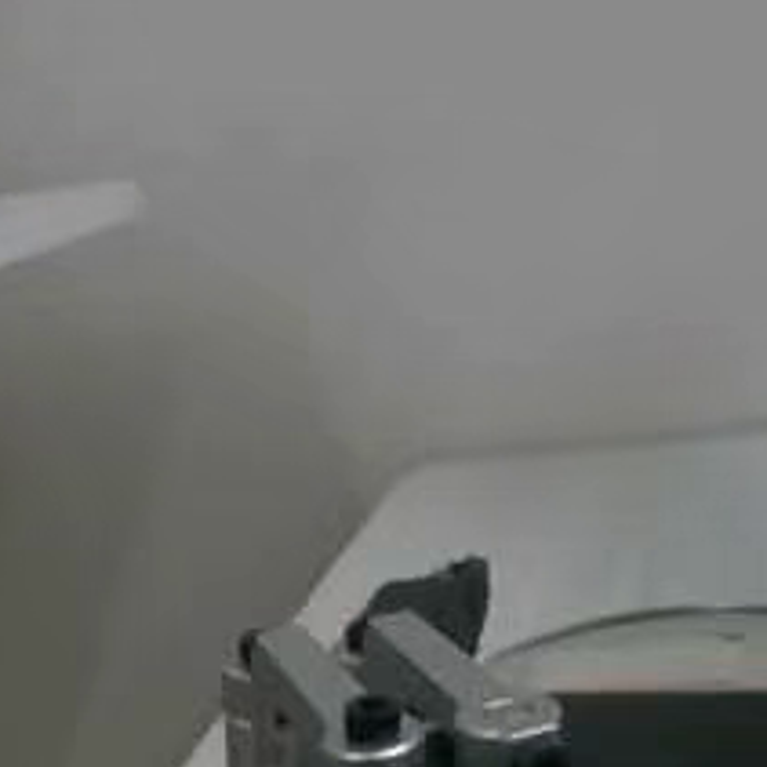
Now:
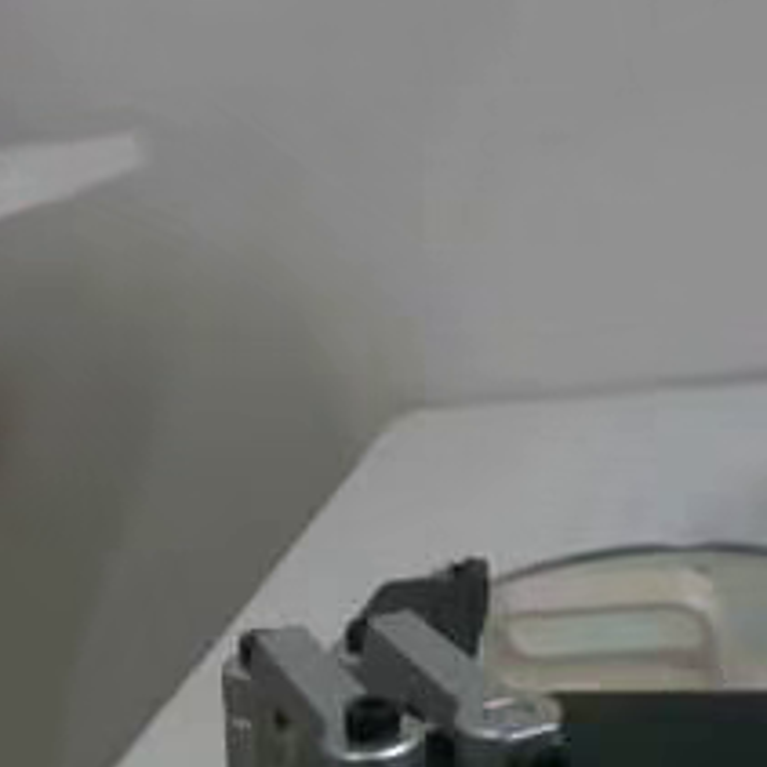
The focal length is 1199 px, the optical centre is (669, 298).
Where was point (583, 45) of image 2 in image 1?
[594, 81]
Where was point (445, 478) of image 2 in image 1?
[457, 534]
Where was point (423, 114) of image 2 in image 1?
[429, 155]
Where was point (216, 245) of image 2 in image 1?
[214, 293]
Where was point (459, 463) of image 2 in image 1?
[471, 518]
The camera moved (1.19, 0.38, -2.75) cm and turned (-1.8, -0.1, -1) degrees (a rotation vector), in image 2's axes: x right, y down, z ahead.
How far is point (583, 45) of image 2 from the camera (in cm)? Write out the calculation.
In image 1: (594, 81)
Lens distortion: small
Corrected for the turn = (594, 81) rotated by (1.8, 0.1, 1) degrees = (600, 41)
Disparity in x = 600 - 583 = 17 px
Pixels from centre = 600 - 669 = -69 px
Depth = (focal length * move right - pixels from centre * move ahead) / disparity = (1199 * 1.19 - (-69) * (-2.75)) / 17 = (1426.81 - 189.75) / 17 = 1237.06 / 17 = 72.8 cm
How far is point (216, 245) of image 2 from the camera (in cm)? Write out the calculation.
In image 1: (214, 293)
Lens distortion: small
Corrected for the turn = (214, 293) rotated by (1.8, 0.1, 1) degrees = (217, 247)
Disparity in y = 247 - 245 = 2 px, too small to triangulate
Depth ≈ 77.3 cm
